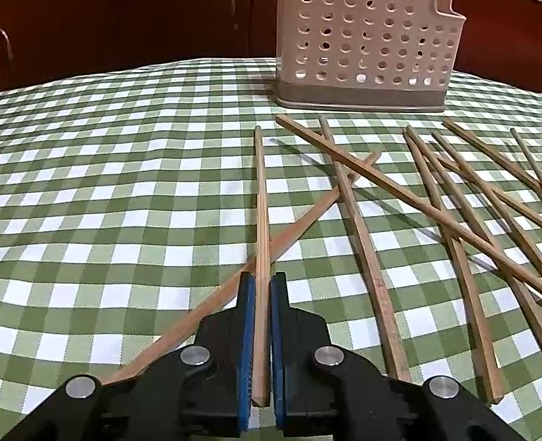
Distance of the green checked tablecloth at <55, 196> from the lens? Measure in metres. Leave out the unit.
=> 0.219
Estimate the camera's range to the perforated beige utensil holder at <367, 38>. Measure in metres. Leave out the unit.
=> 0.285
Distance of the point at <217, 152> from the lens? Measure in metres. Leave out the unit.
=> 0.266
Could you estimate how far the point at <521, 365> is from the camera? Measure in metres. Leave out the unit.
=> 0.139
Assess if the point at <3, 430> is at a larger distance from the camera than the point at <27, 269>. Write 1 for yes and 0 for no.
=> 0
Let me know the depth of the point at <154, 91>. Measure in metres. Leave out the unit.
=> 0.350
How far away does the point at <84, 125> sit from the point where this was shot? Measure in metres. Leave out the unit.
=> 0.297
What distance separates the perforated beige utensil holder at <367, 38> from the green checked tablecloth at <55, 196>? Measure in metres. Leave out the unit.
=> 0.281
